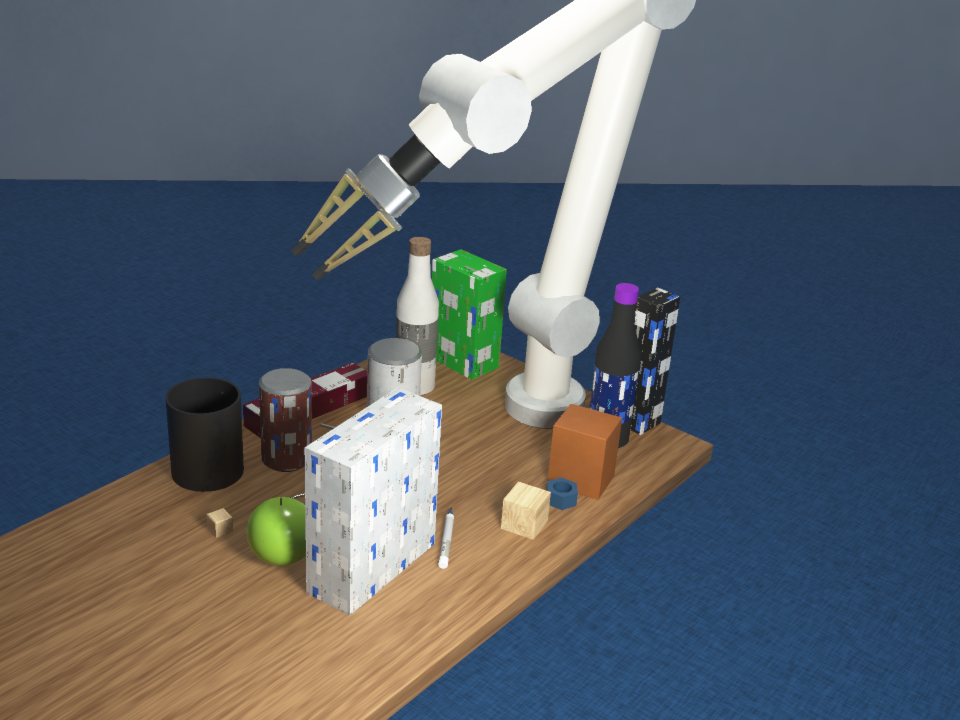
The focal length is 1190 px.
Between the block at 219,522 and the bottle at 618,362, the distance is 2 feet.
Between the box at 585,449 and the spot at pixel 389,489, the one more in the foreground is the spot at pixel 389,489.
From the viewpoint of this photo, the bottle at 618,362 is 5 feet away.
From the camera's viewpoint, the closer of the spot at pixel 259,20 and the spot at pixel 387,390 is the spot at pixel 387,390.
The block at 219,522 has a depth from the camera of 5 feet.
